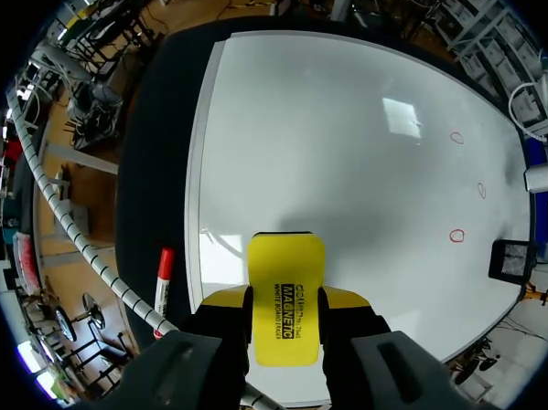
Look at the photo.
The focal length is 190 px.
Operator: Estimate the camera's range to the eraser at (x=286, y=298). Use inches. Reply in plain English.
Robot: 4.1 inches.
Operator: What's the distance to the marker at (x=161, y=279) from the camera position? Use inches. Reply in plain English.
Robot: Somewhere near 7.4 inches.
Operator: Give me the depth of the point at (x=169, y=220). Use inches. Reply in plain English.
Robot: 7.9 inches from the camera.
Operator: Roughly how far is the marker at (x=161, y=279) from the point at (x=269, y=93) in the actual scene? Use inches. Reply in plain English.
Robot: About 10.0 inches, straight-line.
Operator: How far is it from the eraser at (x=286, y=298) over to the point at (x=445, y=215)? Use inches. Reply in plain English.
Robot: I'd say 9.4 inches.
